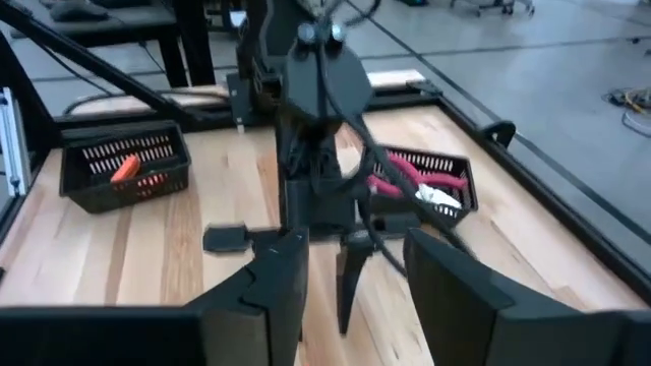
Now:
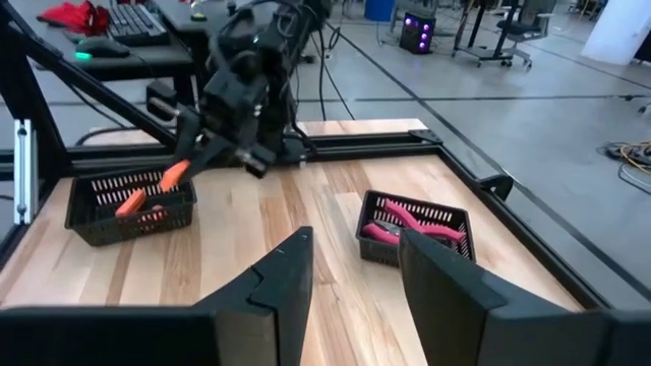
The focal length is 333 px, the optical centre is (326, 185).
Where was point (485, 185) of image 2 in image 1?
[487, 133]
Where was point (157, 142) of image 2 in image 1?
[148, 108]
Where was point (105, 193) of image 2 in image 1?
[98, 161]
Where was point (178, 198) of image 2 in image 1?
[173, 162]
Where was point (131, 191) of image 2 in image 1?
[124, 158]
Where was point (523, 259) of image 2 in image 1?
[526, 204]
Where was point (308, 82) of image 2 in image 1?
hidden
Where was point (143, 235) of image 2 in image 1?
[141, 200]
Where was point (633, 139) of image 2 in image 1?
[639, 84]
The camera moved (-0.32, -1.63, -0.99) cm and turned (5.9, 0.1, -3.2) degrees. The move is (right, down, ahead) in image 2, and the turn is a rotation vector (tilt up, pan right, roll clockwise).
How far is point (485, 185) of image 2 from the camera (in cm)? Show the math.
Same point in image 1: (487, 133)
Lens distortion: small
With the camera's turn undone = (487, 133) rotated by (-5.9, -0.1, 3.2) degrees = (486, 177)
Shift in y = 177 − 185 = -8 px, too small to triangulate
Depth by eye ≈ 61.9 cm
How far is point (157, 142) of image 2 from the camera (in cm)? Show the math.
Same point in image 1: (148, 108)
Lens distortion: small
With the camera's turn undone = (148, 108) rotated by (-5.9, -0.1, 3.2) degrees = (154, 134)
Shift in y = 134 − 142 = -8 px, too small to triangulate
Depth by eye ≈ 63.9 cm
